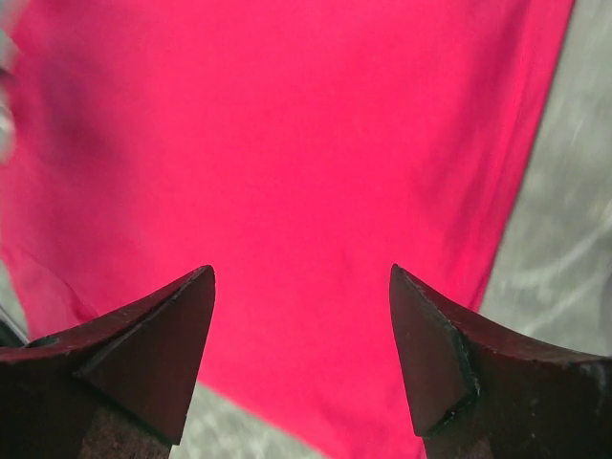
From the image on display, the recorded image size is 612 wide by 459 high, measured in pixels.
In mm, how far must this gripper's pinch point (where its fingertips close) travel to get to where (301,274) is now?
177

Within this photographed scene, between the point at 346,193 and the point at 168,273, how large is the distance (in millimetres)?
212

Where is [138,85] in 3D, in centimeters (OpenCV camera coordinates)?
(-18.5, -15.0, 39.3)

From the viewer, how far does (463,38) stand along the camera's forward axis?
0.257 metres

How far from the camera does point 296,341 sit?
331mm

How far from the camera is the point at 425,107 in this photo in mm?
273

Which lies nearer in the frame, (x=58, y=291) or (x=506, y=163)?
(x=506, y=163)

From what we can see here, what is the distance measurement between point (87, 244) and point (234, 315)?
0.715 ft

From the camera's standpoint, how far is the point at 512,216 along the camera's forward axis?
25.5 centimetres

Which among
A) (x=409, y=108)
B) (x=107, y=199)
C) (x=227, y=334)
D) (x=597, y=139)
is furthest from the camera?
(x=107, y=199)

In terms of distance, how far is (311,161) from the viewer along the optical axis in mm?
316

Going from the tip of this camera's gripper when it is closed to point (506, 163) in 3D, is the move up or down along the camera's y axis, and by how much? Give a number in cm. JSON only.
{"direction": "up", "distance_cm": 6.1}

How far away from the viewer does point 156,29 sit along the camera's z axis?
0.379 m

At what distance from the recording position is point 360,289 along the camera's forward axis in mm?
303

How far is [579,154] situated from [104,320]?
273mm

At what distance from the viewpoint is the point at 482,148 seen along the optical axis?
258 mm

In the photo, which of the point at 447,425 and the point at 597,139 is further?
the point at 597,139

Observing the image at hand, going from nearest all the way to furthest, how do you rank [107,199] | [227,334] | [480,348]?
[480,348]
[227,334]
[107,199]

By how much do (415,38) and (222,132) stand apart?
0.185m

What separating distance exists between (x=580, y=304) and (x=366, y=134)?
18.7 centimetres

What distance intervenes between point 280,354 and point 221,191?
0.160 metres

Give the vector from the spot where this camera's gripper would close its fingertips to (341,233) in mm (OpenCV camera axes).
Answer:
(28, -14, 158)

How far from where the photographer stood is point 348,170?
0.302m

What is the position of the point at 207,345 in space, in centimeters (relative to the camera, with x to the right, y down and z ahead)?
(-10.7, 11.8, 37.6)

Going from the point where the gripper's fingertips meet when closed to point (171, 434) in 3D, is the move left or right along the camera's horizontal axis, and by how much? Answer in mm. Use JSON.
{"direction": "left", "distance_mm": 35}

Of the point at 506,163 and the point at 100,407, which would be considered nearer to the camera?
the point at 100,407

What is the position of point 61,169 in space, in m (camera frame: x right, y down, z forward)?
(-0.303, -0.070, 0.448)
